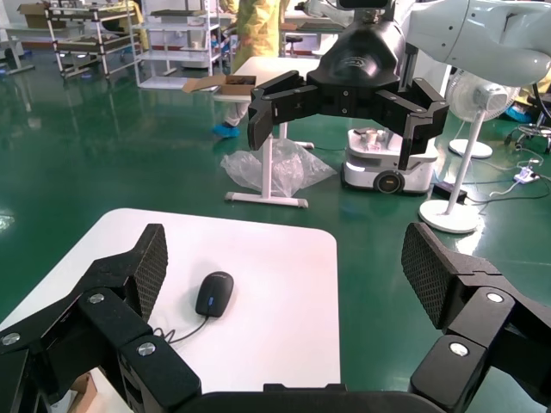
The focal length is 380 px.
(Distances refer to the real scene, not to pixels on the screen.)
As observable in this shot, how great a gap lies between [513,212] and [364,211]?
31.60 inches

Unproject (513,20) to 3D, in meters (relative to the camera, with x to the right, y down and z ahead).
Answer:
(0.288, -0.226, 0.462)

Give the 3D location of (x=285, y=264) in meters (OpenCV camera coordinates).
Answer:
(0.020, 0.121, 0.778)

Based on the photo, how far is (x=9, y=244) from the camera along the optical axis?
5.993ft

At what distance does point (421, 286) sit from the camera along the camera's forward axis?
0.473 ft

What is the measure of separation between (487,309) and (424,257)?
0.132 ft

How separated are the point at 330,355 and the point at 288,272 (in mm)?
202

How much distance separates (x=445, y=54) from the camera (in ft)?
1.661

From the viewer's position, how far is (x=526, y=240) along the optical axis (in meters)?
1.810

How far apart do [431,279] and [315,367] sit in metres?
0.497

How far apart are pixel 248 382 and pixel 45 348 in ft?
1.681

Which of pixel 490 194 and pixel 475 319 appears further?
pixel 490 194

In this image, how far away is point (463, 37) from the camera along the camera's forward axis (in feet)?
1.585

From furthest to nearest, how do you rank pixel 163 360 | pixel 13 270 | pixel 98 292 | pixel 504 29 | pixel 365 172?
pixel 365 172
pixel 13 270
pixel 504 29
pixel 98 292
pixel 163 360

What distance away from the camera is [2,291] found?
5.118ft

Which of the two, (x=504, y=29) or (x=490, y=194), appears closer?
(x=504, y=29)

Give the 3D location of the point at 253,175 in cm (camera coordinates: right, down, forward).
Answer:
(-12.9, -17.7, 217.8)

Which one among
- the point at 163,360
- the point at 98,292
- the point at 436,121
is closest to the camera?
the point at 163,360

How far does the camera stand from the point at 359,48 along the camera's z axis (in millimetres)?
325

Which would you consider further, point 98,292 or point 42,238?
point 42,238

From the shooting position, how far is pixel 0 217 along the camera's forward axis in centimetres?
201.8

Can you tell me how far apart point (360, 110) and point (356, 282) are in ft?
4.236

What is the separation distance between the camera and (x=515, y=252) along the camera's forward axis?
1.727 metres
